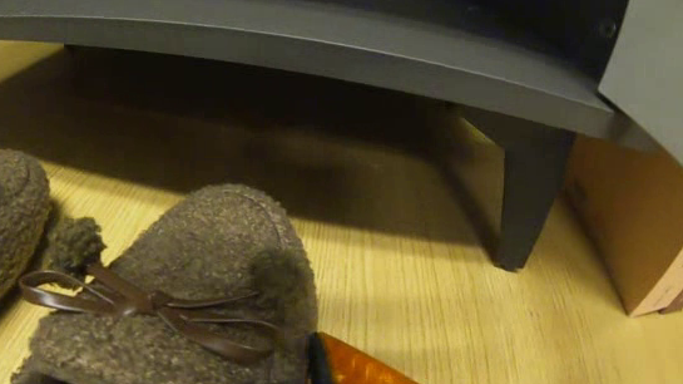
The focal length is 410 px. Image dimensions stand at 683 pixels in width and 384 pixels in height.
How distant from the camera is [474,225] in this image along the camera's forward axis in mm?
286

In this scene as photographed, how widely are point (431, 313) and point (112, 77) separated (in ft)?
1.291

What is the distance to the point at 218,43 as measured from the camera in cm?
15.2

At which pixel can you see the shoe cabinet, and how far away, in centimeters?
(265,35), 15.0 centimeters

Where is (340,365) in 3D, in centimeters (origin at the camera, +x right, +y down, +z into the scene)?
(0.2, 6.3, 11.8)

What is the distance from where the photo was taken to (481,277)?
246 millimetres

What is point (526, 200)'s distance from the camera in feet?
0.754

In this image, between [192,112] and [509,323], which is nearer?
[509,323]

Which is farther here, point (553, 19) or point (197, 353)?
point (553, 19)

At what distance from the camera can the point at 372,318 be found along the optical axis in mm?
208

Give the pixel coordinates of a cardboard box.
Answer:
(653, 236)

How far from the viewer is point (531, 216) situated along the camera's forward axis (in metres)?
0.231

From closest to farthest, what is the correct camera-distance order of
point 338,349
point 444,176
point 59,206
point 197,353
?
point 197,353 → point 338,349 → point 59,206 → point 444,176

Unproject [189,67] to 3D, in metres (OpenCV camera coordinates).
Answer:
(-0.167, -0.159, 0.405)

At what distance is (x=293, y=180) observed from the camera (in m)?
0.286

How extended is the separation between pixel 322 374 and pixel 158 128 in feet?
0.889

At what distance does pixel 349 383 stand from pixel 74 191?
0.750 ft

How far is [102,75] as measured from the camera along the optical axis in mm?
362

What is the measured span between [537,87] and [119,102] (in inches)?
13.48
